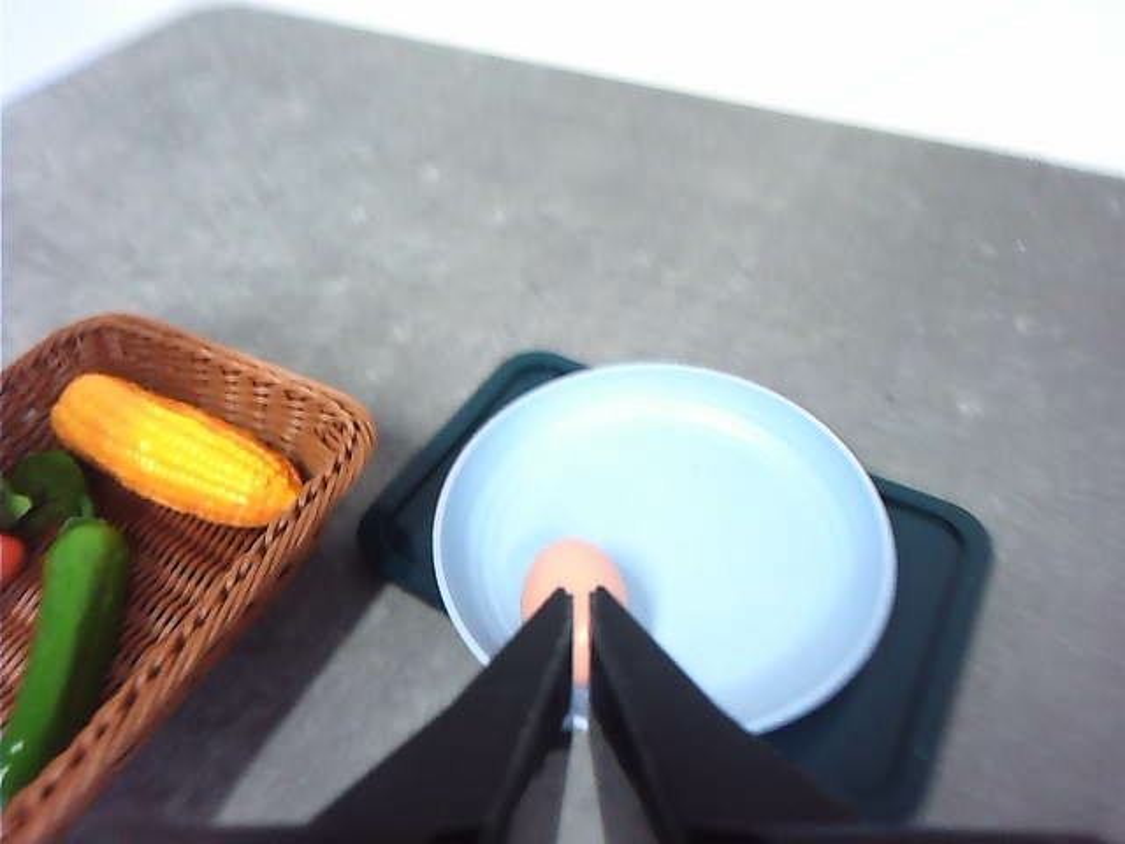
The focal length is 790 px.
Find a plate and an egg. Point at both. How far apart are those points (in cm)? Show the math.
Plate: pixel (740, 519), depth ≈ 37.7 cm
Egg: pixel (575, 567), depth ≈ 32.2 cm
Gap across the image ≈ 7.9 cm
Depth gap = 37.7 − 32.2 = 5.5 cm
Straight-line distance = √(gap across the image² + depth gap²) = √(7.9² + 5.5²) = 9.6 cm
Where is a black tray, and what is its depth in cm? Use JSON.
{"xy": [865, 746], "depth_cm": 30.8}
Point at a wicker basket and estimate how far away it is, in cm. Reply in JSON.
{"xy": [185, 558], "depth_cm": 36.7}
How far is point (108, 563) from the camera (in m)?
0.334
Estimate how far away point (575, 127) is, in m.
0.649
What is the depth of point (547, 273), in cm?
52.3
